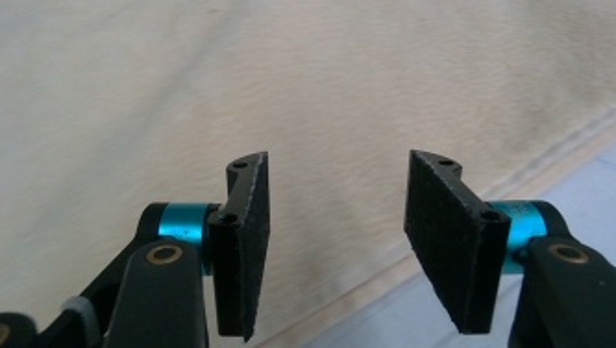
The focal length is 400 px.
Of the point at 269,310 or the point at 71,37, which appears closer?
the point at 269,310

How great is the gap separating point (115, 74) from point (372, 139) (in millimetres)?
118

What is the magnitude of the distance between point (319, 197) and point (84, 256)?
0.088 m

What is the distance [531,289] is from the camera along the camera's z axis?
2.70 inches

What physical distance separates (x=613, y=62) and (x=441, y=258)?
0.175 m

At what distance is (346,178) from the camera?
16.2 cm

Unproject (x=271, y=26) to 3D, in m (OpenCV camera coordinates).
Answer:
(-0.018, -0.072, 0.195)

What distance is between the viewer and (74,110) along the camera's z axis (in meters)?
0.169

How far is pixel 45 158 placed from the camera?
0.517 feet

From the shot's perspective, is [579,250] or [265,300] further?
[265,300]

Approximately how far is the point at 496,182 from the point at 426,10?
98mm

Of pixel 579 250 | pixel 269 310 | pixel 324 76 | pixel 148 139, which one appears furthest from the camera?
pixel 324 76

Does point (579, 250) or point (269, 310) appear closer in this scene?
point (579, 250)

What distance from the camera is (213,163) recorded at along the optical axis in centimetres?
16.0

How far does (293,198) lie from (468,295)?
8.9 cm

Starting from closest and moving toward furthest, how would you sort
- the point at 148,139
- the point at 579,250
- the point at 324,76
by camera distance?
the point at 579,250 → the point at 148,139 → the point at 324,76

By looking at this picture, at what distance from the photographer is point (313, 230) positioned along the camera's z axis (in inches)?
5.96

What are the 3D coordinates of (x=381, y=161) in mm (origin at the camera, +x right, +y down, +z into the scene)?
(30, -5, 167)

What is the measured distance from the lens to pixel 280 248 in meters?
0.147

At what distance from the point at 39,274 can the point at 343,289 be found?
4.17 inches

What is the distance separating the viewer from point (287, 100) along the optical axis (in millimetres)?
177

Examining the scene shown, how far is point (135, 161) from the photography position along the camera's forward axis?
158 mm

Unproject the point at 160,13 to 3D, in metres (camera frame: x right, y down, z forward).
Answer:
(-0.074, -0.080, 0.197)
